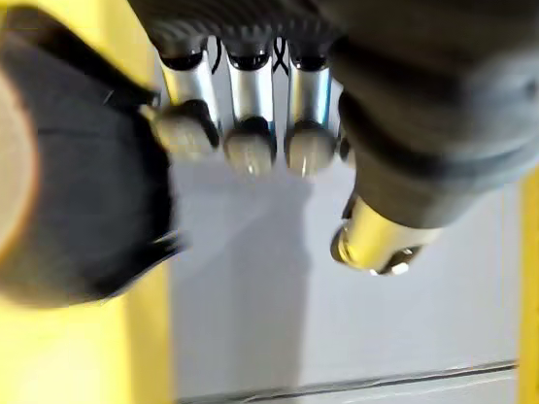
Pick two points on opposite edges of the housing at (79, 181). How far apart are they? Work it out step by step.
Real span ≈ 19.5 cm
Edges: (79, 37), (79, 303)
Span in the image = 303 - 37 = 266 px
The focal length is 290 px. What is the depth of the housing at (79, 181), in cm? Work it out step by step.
Depth = focal length × real span / span in the image = 290 × 19.5 / 266 = 21.3 cm
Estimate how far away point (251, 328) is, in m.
0.763
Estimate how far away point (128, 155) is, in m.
0.272
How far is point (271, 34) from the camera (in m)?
0.080
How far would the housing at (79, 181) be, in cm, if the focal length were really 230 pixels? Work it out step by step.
Depth = focal length × real span / span in the image = 230 × 19.5 / 266 = 16.9 cm
